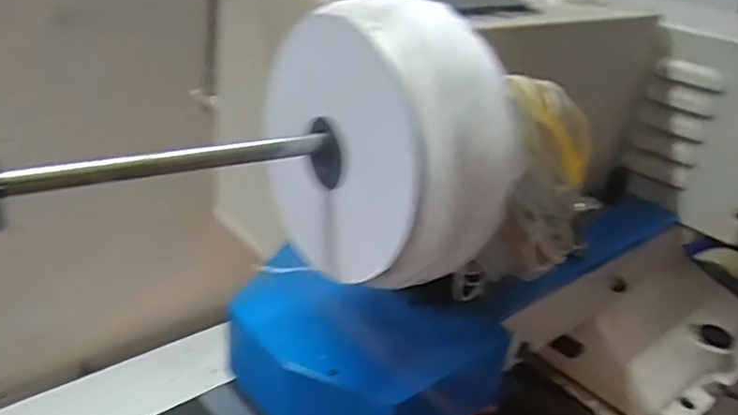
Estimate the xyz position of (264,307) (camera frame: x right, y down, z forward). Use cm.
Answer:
(-5.2, 5.0, 30.8)

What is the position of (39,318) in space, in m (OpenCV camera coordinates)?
(-0.320, 0.108, 0.587)

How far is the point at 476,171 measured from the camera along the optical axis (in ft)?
0.699

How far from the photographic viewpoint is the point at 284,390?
29.3 cm

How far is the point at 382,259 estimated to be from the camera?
0.742 ft

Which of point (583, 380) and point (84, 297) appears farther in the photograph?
point (84, 297)

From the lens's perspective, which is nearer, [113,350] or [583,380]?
[583,380]

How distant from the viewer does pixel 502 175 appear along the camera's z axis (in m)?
0.219

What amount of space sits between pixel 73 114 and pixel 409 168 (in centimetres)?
39.4

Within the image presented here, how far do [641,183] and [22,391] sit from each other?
23.53 inches

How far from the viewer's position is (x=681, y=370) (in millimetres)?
446

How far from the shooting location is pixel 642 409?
42.6cm

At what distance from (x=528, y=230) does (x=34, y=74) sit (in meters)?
0.409

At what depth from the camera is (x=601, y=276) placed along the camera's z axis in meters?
0.440

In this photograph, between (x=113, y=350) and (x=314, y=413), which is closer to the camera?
(x=314, y=413)

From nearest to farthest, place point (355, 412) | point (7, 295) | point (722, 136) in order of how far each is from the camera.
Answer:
point (355, 412), point (722, 136), point (7, 295)

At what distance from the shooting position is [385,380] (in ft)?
0.934

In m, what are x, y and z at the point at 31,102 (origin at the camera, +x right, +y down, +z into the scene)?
(-0.272, -0.085, 0.487)

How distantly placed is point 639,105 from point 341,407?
0.316m

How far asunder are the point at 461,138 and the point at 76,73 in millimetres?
398

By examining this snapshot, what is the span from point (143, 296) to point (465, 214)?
495 millimetres

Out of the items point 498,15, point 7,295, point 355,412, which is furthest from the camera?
point 7,295

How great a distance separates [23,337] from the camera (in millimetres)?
584
